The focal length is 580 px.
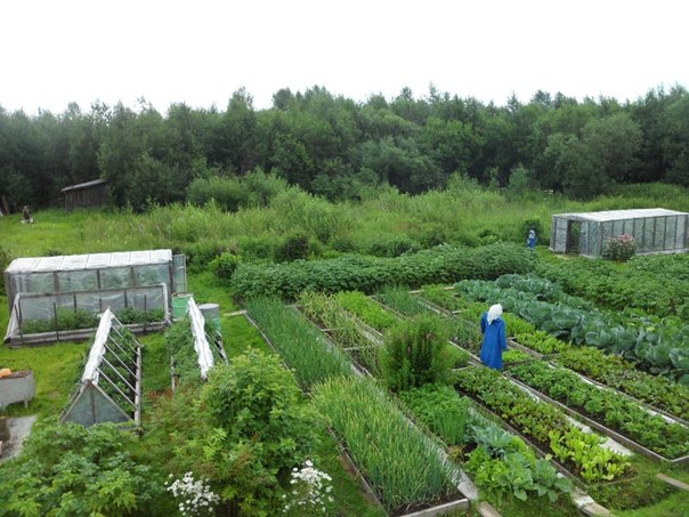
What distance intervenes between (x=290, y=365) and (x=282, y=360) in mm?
274

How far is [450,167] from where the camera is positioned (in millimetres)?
44469

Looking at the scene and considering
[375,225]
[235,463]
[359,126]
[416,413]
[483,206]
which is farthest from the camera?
[359,126]

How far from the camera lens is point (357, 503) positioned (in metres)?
6.52

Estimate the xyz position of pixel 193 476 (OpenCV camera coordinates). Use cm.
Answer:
(-147, 211, 558)

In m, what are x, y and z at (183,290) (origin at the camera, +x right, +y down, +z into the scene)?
(-4.58, 0.91, 16.34)

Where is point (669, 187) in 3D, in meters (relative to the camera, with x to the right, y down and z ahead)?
(19.86, -4.33, 35.22)

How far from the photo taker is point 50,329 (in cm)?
1308

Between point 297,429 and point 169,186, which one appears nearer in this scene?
point 297,429

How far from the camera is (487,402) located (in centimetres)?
866

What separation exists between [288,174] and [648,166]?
24.2 metres

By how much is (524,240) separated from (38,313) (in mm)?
18442

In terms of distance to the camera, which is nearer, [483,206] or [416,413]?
[416,413]

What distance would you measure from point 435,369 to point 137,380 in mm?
5171

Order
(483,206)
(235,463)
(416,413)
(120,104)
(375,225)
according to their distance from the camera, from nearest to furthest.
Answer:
(235,463) < (416,413) < (375,225) < (483,206) < (120,104)

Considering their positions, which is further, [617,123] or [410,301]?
[617,123]

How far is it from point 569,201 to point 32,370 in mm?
31215

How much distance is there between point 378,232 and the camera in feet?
75.0

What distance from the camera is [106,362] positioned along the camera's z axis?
948 cm

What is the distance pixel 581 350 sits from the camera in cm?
1070

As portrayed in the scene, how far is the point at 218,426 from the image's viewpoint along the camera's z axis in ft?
19.3

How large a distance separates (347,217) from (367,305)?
9225 mm

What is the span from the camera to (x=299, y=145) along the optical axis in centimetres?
3688
